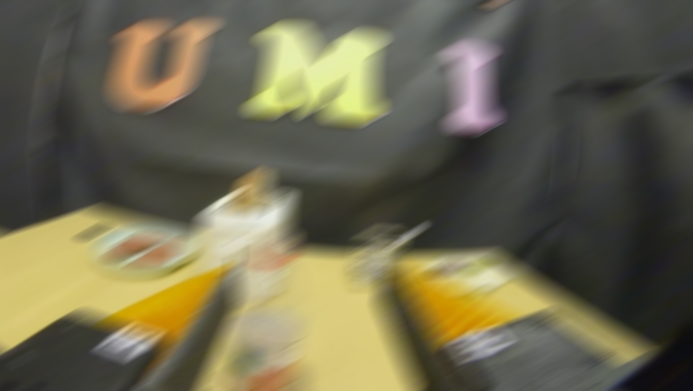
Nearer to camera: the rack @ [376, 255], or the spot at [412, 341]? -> the spot at [412, 341]
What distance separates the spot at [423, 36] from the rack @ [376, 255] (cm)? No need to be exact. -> 71 centimeters
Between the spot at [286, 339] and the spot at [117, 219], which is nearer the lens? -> the spot at [286, 339]
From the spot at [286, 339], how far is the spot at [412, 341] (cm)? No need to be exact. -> 12 centimeters
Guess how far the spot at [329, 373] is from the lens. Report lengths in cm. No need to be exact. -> 31 centimeters
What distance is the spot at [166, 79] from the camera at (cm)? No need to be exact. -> 68 centimeters
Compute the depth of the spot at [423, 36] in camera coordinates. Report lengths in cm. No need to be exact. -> 76 centimeters
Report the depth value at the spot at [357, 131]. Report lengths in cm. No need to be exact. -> 76 centimeters
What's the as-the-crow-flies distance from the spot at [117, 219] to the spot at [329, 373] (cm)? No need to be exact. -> 68 centimeters
